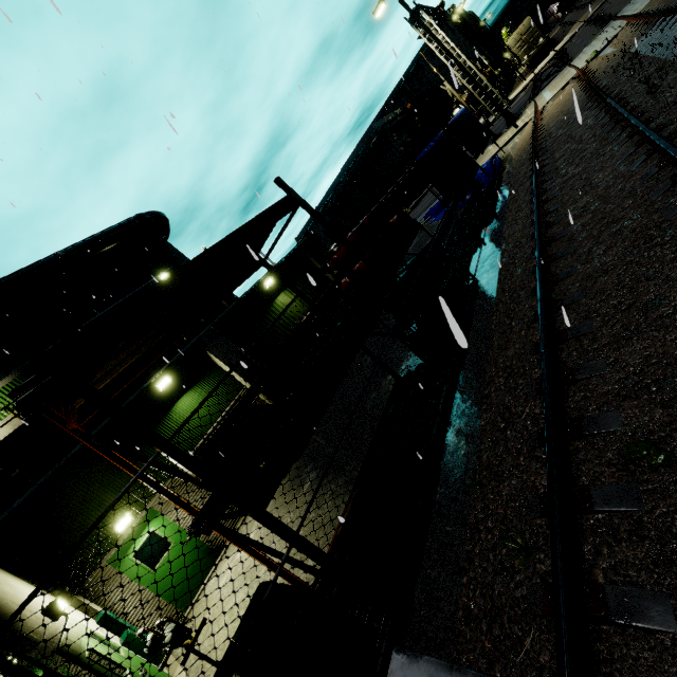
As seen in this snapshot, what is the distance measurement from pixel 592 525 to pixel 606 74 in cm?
1545

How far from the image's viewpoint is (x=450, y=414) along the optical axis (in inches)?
220

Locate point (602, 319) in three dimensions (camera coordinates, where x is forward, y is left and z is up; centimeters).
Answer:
(412, -321, 23)

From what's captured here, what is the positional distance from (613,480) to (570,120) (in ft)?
43.3

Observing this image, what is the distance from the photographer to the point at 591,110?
1009 centimetres

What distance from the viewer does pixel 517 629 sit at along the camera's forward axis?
2.64 metres

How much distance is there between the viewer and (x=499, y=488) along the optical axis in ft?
12.2

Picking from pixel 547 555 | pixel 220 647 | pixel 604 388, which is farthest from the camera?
pixel 220 647

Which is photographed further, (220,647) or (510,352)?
(220,647)

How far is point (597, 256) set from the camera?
16.6 ft

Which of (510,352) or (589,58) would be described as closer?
(510,352)

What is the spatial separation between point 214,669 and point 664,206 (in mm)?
10337

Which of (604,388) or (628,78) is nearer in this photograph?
(604,388)

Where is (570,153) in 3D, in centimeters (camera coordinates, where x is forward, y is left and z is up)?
(905, -621, 494)

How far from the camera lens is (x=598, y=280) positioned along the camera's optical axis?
4.68 metres

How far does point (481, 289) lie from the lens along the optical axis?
8078 millimetres

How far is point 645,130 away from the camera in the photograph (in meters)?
6.02

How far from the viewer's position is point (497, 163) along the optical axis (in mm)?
16203

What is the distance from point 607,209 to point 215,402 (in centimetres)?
1179

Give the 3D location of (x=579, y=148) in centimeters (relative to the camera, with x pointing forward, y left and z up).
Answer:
(881, -627, 494)

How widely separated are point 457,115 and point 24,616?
1988 centimetres

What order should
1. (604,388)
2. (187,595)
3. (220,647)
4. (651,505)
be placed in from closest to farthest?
(651,505), (604,388), (220,647), (187,595)

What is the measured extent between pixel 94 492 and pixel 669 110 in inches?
614
